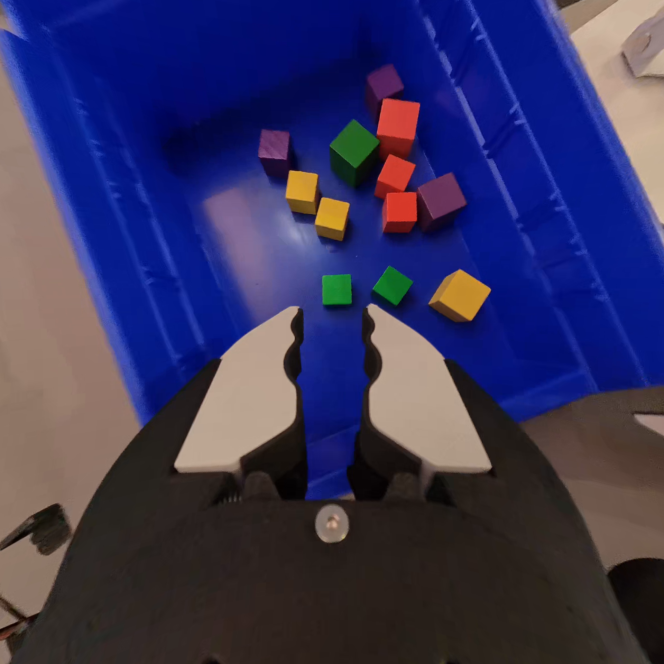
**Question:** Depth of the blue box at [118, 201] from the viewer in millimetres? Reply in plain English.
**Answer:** Estimated at 141 mm.

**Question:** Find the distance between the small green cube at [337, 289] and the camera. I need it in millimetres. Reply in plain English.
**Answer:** 190 mm, roughly.

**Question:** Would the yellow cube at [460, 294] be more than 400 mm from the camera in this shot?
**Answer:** no

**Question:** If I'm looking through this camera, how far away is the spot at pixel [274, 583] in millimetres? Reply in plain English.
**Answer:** Roughly 42 mm.

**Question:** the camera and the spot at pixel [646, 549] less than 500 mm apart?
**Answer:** yes

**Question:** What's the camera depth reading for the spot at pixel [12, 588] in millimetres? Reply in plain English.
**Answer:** I'd say 512 mm.

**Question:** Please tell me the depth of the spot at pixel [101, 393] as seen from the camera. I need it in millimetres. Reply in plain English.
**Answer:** It's about 214 mm away.

